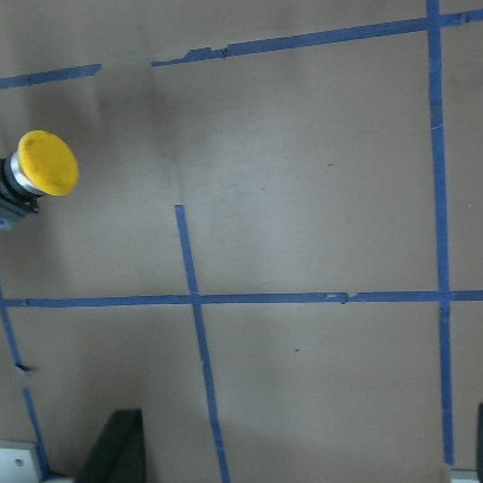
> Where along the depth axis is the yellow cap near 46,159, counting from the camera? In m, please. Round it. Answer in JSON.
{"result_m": 0.36}
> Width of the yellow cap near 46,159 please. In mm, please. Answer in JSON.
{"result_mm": 44}
